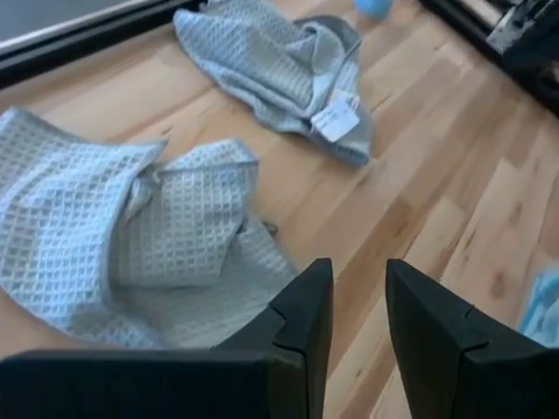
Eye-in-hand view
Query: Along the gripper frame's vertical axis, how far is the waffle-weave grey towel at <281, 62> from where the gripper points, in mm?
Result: Up 70 mm
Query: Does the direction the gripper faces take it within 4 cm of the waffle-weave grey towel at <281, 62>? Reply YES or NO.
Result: NO
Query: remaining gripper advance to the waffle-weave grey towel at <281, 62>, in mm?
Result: About 366 mm
